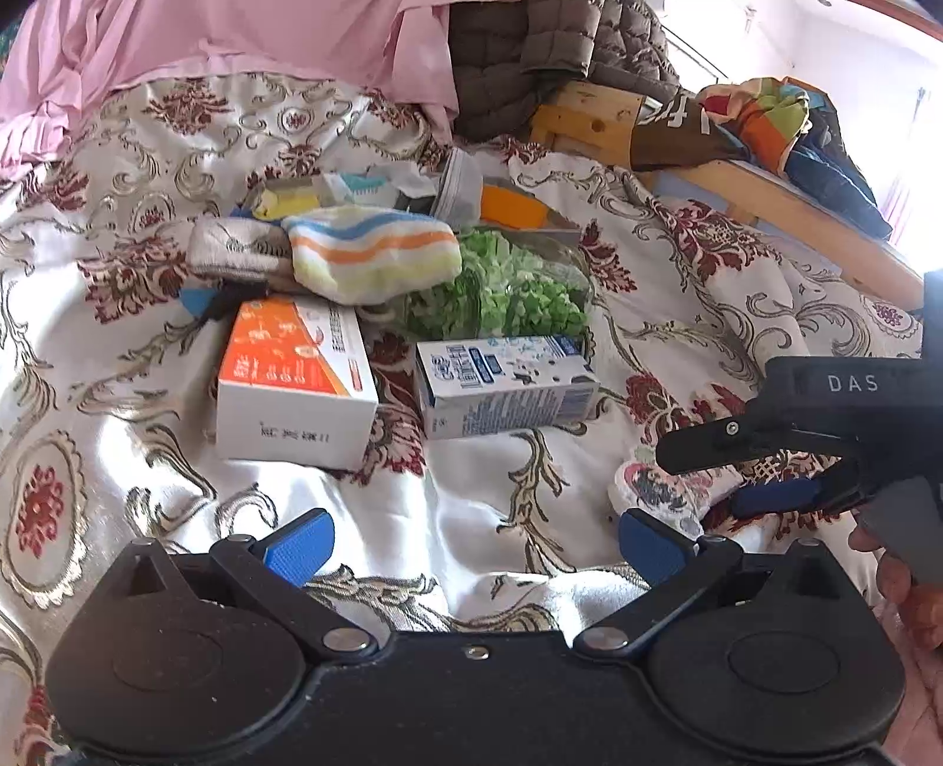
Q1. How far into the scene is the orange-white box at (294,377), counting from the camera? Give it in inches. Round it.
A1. 8 inches

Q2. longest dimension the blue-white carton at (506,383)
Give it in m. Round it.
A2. 0.12 meters

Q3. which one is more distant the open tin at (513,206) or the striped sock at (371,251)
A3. The open tin

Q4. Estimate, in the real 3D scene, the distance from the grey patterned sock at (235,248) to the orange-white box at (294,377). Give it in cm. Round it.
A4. 13 centimeters

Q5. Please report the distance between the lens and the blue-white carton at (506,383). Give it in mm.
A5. 266 millimeters

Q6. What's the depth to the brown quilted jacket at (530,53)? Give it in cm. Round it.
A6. 63 centimeters

